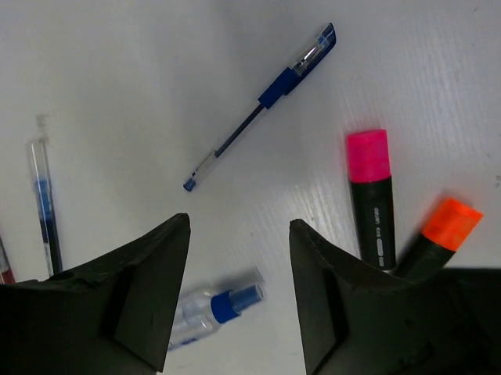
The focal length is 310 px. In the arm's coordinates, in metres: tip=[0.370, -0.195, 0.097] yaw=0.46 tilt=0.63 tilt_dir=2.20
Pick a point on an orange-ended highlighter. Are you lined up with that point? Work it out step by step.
Orange-ended highlighter: pixel (451, 223)
Spot straight below the gripper: (257, 183)
Error right in the picture ≈ 0.139 m
Error up in the picture ≈ -0.022 m
Picture right, in the arm's axes = (cos(yaw), sin(yaw)) = (cos(0.46), sin(0.46)) = (0.896, 0.444)
Picture up, in the arm's axes = (-sin(yaw), cos(yaw)) = (-0.444, 0.896)
Move = error right × picture right + error up × picture up = 0.139 × (0.896, 0.444) + (-0.022) × (-0.444, 0.896) = (0.134, 0.042) m
New position = tip + move = (0.370, -0.195) + (0.134, 0.042) = (0.504, -0.153) m
Distance to move = √(0.134² + 0.042²) = 0.140 m
Lined up (within 0.02 m)? 0.140 ≥ 0.02, so no
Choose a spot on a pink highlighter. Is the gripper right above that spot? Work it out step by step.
Pink highlighter: pixel (369, 173)
Spot straight below the gripper: (257, 183)
Error right in the picture ≈ 0.078 m
Error up in the picture ≈ 0.013 m
Picture right, in the arm's axes = (cos(yaw), sin(yaw)) = (cos(0.46), sin(0.46)) = (0.896, 0.444)
Picture up, in the arm's axes = (-sin(yaw), cos(yaw)) = (-0.444, 0.896)
Move = error right × picture right + error up × picture up = 0.078 × (0.896, 0.444) + 0.013 × (-0.444, 0.896) = (0.064, 0.046) m
New position = tip + move = (0.370, -0.195) + (0.064, 0.046) = (0.434, -0.149) m
Distance to move = √(0.064² + 0.046²) = 0.079 m
Lined up (within 0.02 m)? 0.079 ≥ 0.02, so no
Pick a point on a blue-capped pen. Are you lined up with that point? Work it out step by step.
Blue-capped pen: pixel (296, 72)
Spot straight below the gripper: (257, 183)
Error right in the picture ≈ 0.027 m
Error up in the picture ≈ 0.078 m
Picture right, in the arm's axes = (cos(yaw), sin(yaw)) = (cos(0.46), sin(0.46)) = (0.896, 0.444)
Picture up, in the arm's axes = (-sin(yaw), cos(yaw)) = (-0.444, 0.896)
Move = error right × picture right + error up × picture up = 0.027 × (0.896, 0.444) + 0.078 × (-0.444, 0.896) = (-0.010, 0.082) m
New position = tip + move = (0.370, -0.195) + (-0.010, 0.082) = (0.360, -0.113) m
Distance to move = √((-0.010)² + 0.082²) = 0.083 m
Lined up (within 0.02 m)? 0.083 ≥ 0.02, so no
